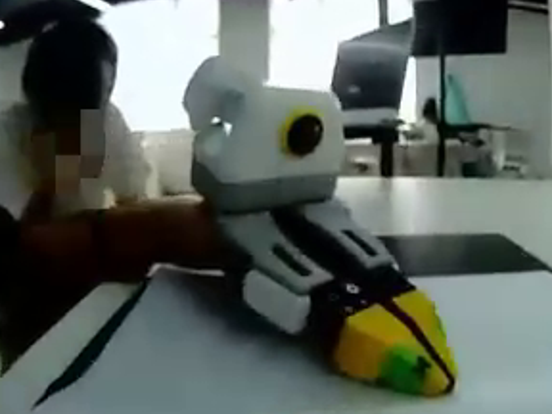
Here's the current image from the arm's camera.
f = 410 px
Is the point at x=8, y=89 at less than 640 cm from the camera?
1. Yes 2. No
1. Yes
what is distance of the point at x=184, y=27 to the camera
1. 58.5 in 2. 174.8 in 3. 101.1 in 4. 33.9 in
2. 174.8 in
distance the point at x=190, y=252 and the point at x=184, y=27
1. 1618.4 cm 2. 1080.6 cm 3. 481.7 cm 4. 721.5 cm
3. 481.7 cm
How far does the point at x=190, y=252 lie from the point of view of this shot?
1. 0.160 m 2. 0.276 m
2. 0.276 m
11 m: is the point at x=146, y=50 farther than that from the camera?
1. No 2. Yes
1. No
